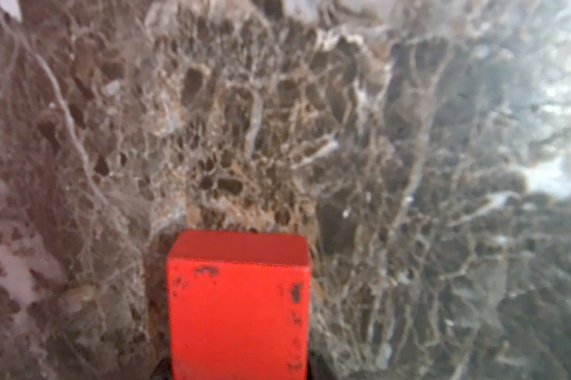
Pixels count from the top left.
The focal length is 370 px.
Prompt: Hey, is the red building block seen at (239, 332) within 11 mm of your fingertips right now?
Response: nope

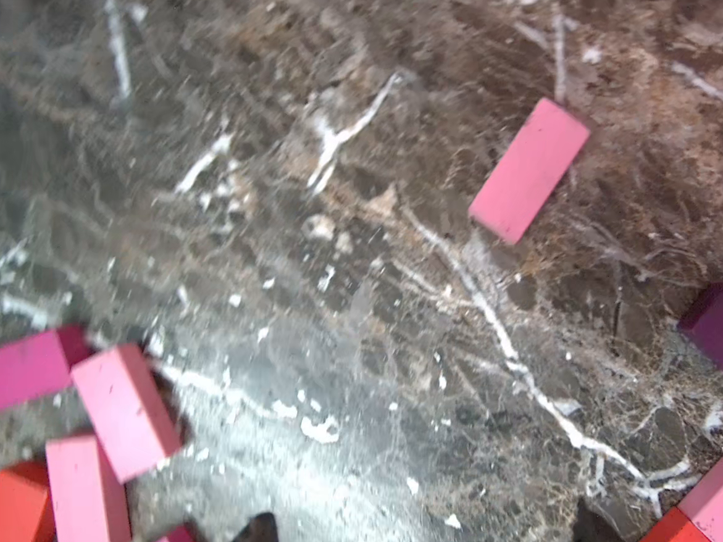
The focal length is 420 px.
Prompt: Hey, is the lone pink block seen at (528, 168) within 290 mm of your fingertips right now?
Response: yep

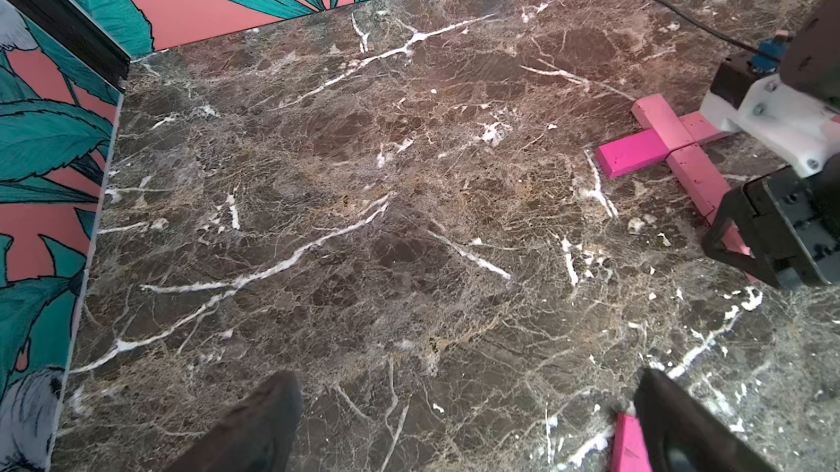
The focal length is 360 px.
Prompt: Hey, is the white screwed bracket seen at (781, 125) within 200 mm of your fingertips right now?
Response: nope

